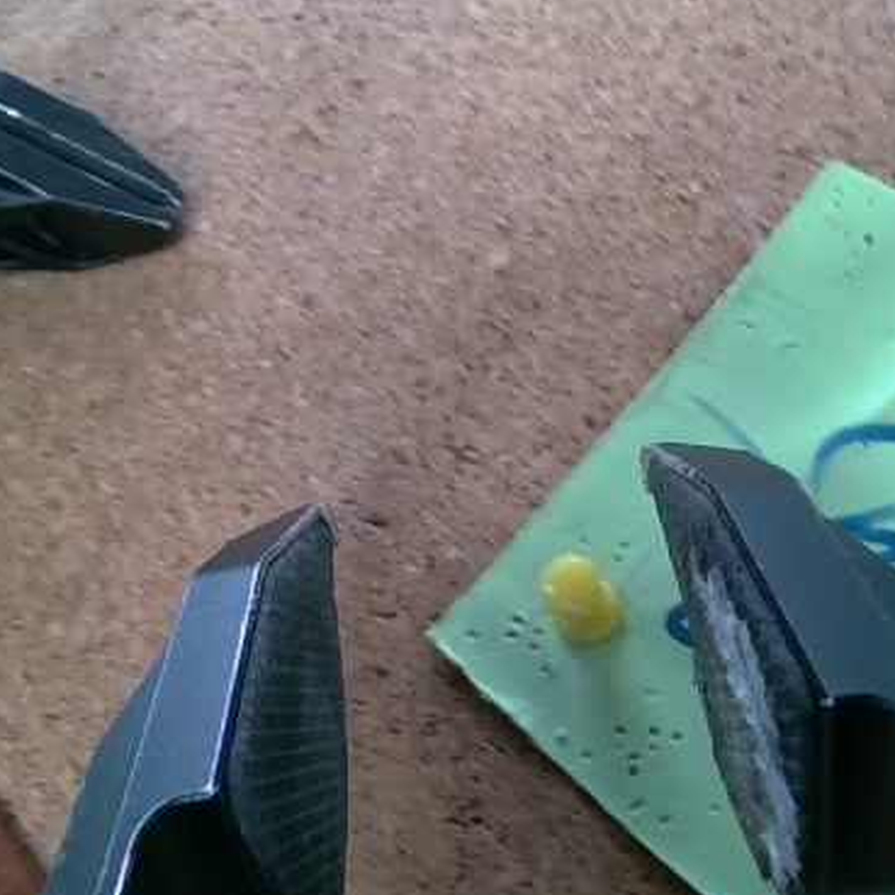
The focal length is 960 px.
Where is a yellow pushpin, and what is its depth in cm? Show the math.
Pixel: (582, 597)
Edge pixels: (560, 555), (602, 640)
Size in pixels = sqrt((602 - 560)^2 + (640 - 555)^2) = 95 px
Actual size: about 1.1 cm
Depth = focal length * actual size / size in pixels = 960 * 1.1 / 95 = 11.1 cm
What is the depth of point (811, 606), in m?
0.071
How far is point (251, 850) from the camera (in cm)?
6.7
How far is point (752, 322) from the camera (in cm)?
12.3
